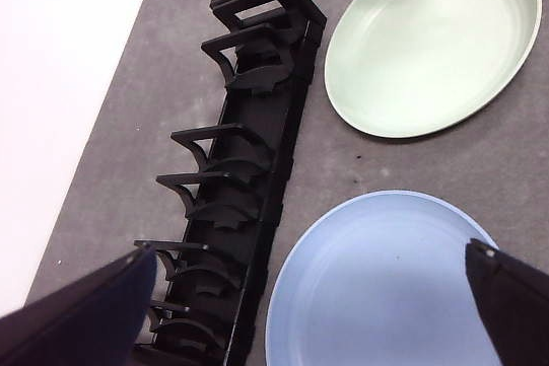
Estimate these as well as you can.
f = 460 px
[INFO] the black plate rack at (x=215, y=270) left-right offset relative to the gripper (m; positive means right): -0.090
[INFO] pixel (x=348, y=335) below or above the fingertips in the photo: below
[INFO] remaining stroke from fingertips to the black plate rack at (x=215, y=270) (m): 0.254
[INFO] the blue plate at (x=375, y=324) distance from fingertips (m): 0.244
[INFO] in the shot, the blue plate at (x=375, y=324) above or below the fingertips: below
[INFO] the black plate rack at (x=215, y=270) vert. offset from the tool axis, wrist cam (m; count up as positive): -0.172
